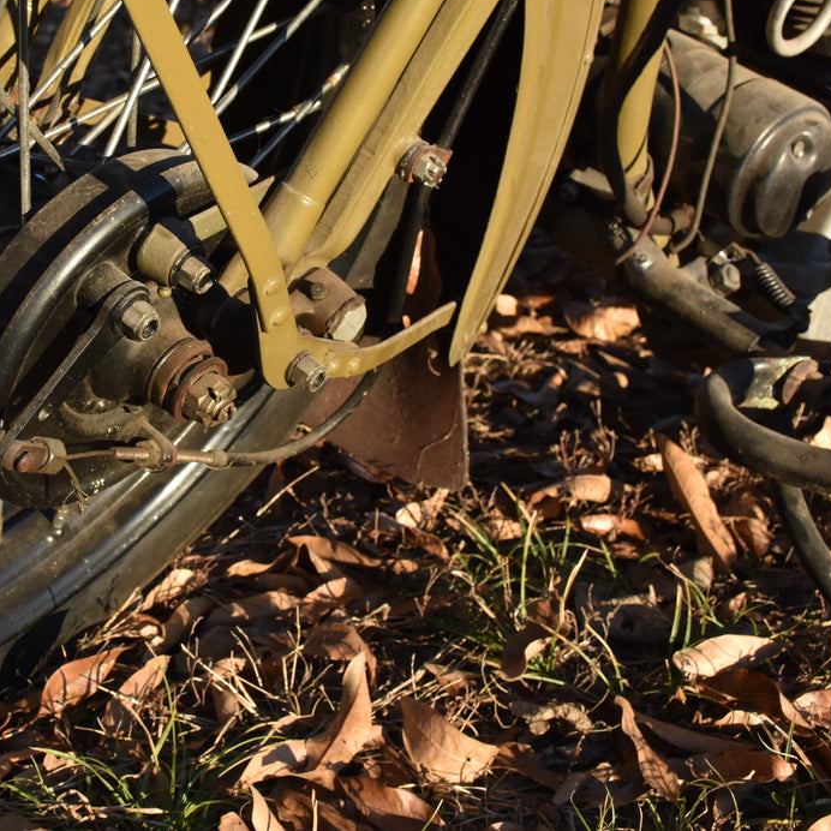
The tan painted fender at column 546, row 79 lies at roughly 823mm from the camera.
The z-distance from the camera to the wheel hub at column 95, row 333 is 756mm.
